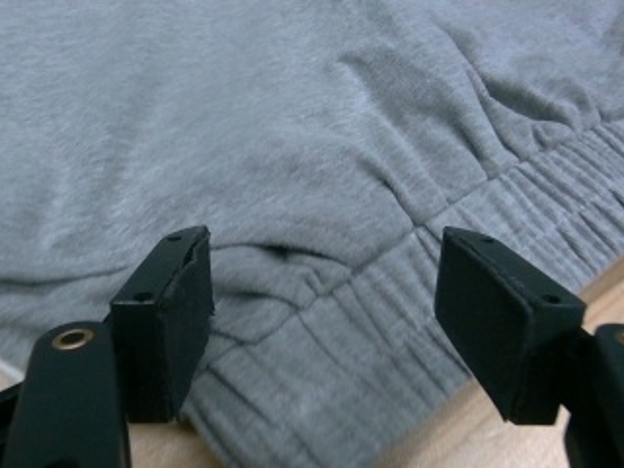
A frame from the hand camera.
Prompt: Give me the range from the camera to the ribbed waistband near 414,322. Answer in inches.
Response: 4.2 inches.

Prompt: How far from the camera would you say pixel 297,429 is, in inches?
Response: 3.5 inches.

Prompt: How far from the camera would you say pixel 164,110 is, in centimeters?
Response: 15.7 centimeters.

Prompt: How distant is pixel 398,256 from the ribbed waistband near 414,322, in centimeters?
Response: 2.2 centimeters.

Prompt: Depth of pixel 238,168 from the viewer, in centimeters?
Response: 13.3 centimeters.

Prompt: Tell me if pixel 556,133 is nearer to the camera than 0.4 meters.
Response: Yes.

